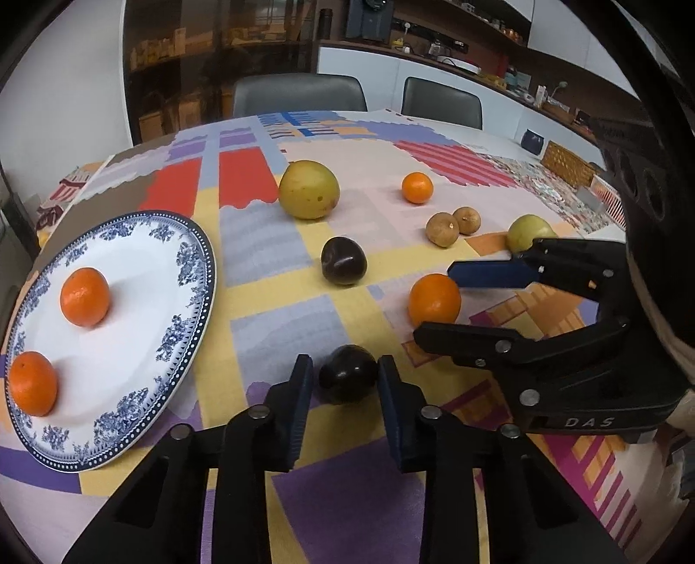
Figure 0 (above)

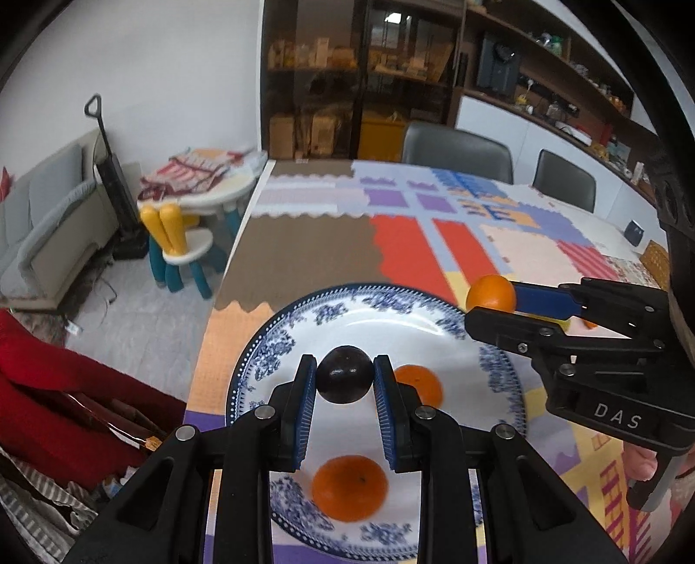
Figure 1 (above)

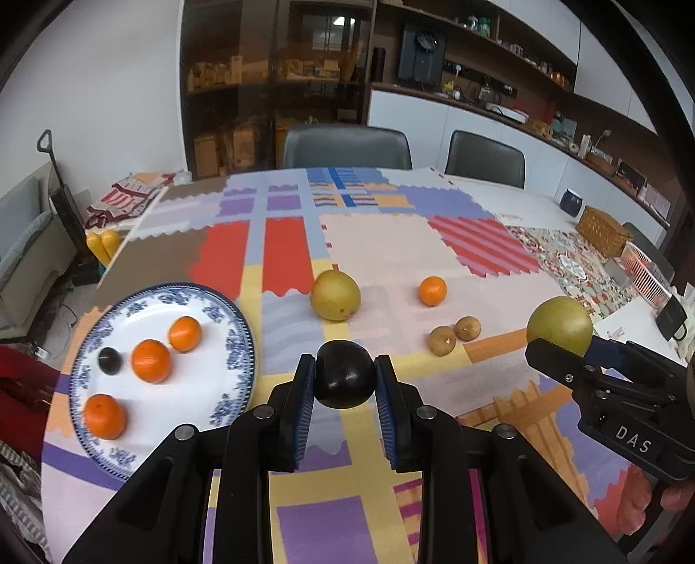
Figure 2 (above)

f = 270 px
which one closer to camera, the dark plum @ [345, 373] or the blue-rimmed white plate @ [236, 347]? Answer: The dark plum
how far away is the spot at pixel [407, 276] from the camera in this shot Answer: 12.9 inches
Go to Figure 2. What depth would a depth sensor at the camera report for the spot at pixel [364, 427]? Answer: 7.5 inches
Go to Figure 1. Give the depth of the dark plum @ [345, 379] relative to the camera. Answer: 4.3 inches
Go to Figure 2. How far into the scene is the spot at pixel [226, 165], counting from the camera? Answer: 44.8 inches
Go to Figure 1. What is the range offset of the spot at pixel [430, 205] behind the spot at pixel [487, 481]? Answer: 13.7 inches
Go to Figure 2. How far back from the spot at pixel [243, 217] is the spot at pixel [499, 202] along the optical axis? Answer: 7.2 inches
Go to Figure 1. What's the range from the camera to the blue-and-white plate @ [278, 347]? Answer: 7.5 inches
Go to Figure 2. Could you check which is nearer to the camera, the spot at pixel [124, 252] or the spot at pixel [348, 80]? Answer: The spot at pixel [124, 252]
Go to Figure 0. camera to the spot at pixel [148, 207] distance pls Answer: 8.4 inches
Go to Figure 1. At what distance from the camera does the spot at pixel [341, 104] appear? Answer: 38.6 inches
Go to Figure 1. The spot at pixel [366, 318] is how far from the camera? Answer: 8.7 inches
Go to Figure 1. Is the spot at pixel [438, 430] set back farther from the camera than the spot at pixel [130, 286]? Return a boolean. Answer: False
